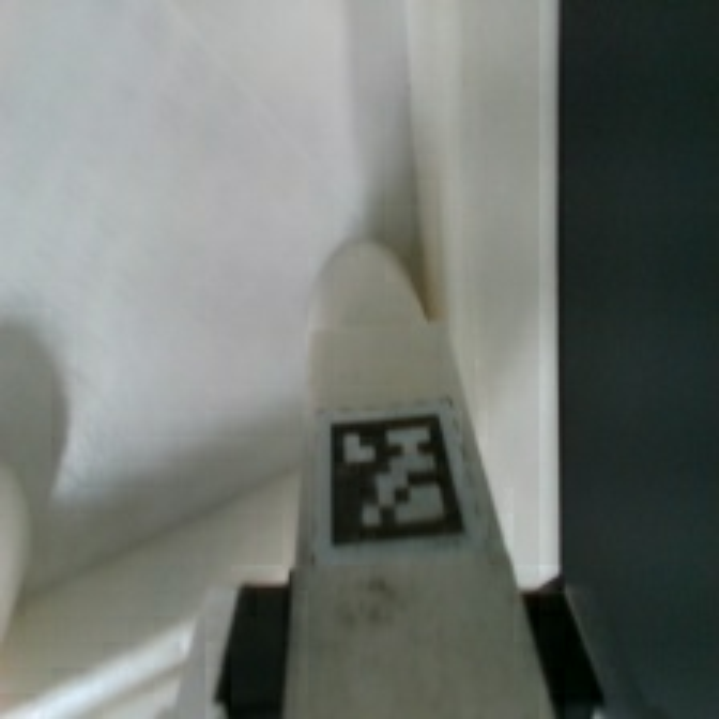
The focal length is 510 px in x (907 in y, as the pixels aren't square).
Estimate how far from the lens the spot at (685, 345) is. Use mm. 169 millimetres
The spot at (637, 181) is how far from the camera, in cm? 15.1 centimetres
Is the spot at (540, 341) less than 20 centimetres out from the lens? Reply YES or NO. YES
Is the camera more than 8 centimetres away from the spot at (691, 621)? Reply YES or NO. YES
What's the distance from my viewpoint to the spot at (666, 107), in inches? 5.8 inches
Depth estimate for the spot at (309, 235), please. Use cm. 13.9 centimetres
